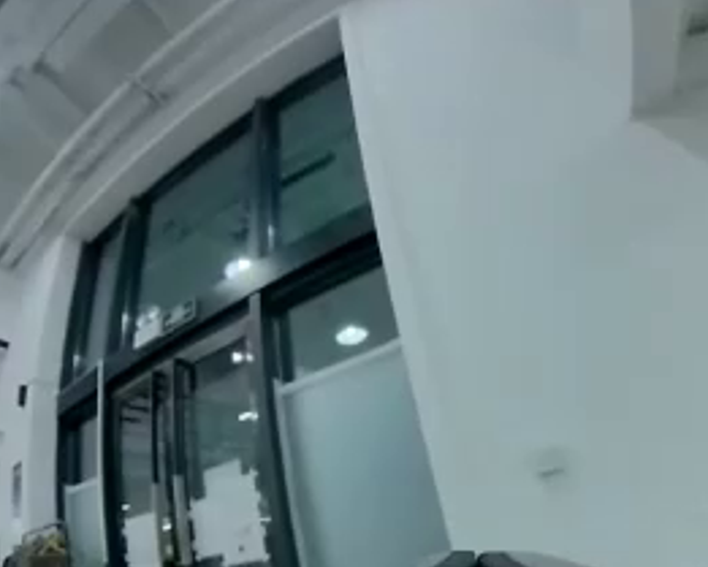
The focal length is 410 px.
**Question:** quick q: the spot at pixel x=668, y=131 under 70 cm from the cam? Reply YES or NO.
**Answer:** NO.

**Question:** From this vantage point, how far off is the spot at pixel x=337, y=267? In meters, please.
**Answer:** 2.306 m.

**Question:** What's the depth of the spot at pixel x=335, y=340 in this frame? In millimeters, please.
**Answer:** 2203 mm.

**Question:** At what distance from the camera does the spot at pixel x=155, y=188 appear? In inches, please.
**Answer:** 163.9 in.

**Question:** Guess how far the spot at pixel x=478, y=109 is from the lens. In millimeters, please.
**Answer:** 1798 mm.

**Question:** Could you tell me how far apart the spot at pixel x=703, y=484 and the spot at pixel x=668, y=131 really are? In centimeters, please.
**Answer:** 130.1 cm.

